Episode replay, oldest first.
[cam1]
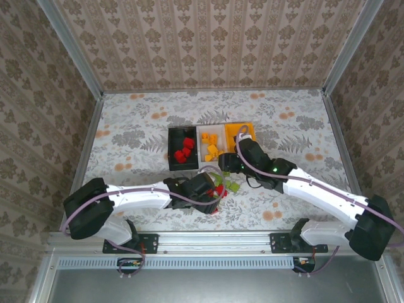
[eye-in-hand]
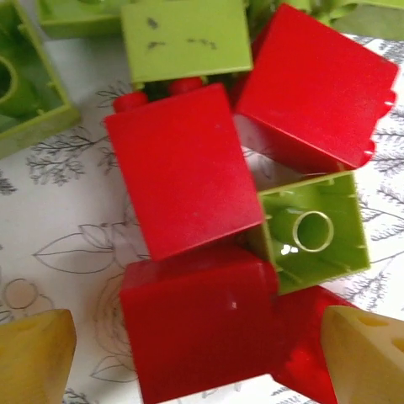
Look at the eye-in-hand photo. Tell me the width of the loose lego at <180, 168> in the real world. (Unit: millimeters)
30 millimeters
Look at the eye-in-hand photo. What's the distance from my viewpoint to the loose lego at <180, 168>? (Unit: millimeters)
83 millimeters
